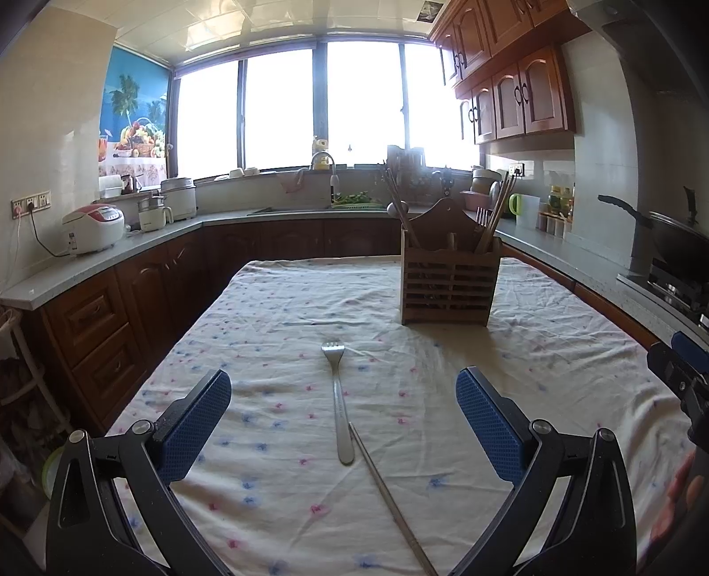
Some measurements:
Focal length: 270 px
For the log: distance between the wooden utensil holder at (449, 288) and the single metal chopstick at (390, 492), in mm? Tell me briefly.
About 286 millimeters, straight-line.
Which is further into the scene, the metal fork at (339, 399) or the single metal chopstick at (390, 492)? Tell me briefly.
Looks like the metal fork.
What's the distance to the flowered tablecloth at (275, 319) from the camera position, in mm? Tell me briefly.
Roughly 415 millimeters.
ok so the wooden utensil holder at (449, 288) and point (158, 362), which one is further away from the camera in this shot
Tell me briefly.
Point (158, 362), it's more distant.
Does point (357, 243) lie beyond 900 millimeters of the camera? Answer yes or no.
Yes
